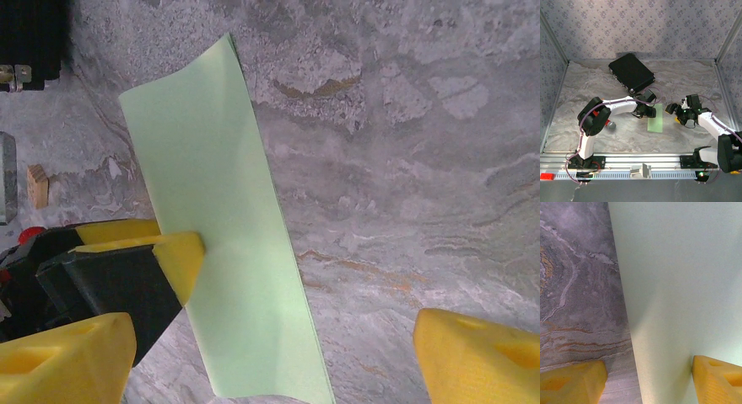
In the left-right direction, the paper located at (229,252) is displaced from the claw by 2.6 centimeters to the left.
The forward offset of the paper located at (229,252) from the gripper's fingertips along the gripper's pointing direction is 9.5 centimeters.
